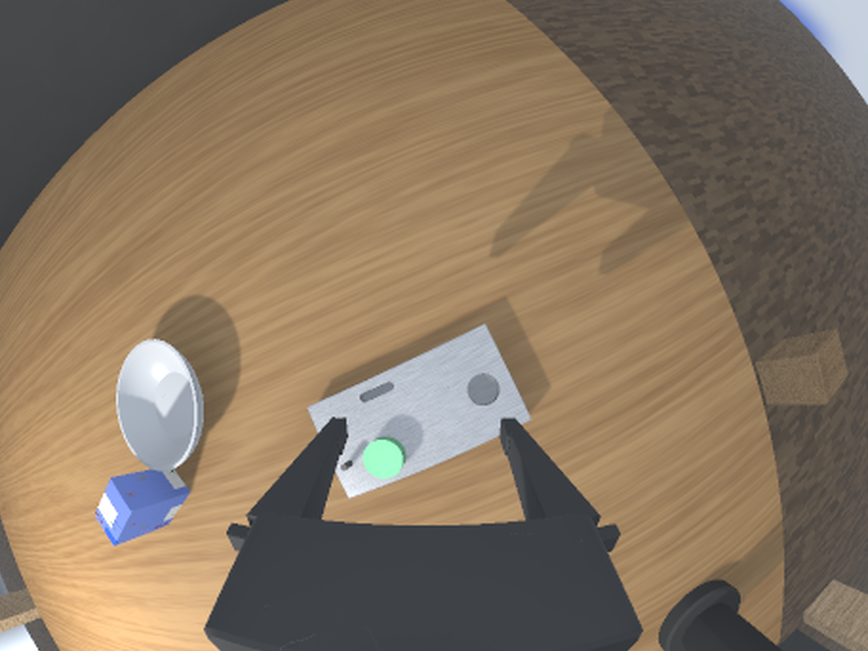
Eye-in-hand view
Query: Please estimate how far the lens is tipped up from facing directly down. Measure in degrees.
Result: 10°
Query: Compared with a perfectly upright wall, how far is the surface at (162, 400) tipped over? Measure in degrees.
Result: 88°
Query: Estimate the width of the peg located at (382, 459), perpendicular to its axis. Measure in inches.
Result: 1.0 inches
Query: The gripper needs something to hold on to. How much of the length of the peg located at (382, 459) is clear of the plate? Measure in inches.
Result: 0.5 inches
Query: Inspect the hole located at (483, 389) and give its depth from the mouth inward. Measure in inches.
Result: 0.5 inches
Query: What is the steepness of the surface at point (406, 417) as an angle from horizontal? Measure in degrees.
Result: 0°
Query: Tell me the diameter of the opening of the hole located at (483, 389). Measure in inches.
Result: 0.9 inches
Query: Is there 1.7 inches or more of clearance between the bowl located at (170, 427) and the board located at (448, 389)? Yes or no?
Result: yes
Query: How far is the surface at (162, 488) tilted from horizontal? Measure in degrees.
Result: 90°
